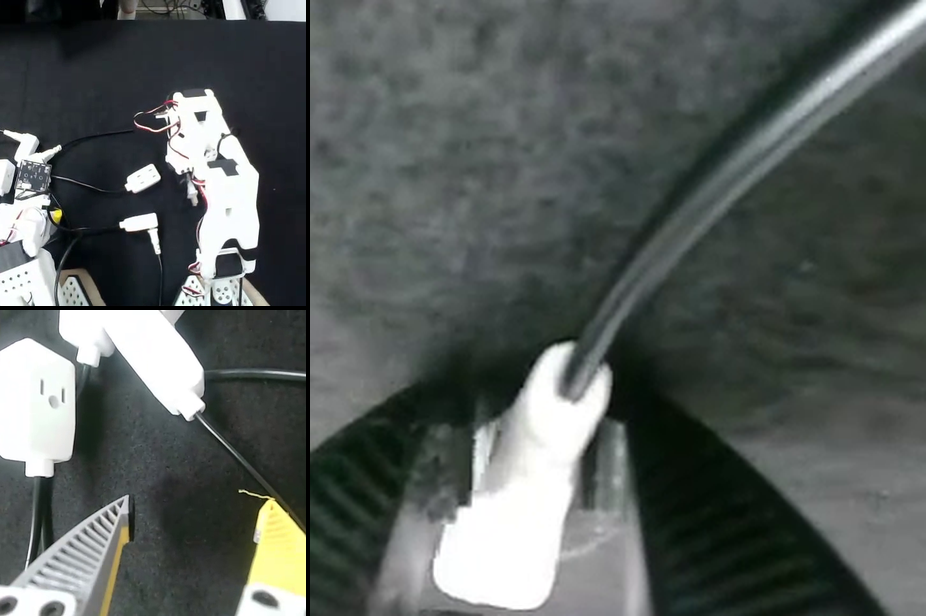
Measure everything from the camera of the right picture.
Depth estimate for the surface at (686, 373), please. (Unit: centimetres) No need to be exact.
11 centimetres.

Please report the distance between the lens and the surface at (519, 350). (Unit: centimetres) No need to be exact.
11 centimetres.

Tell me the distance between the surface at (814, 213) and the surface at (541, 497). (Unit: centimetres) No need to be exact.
5 centimetres.

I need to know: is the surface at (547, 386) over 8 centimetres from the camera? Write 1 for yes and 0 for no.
1

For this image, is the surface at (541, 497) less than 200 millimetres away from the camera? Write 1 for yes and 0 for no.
1

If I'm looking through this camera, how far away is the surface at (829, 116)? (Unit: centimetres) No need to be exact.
7 centimetres.

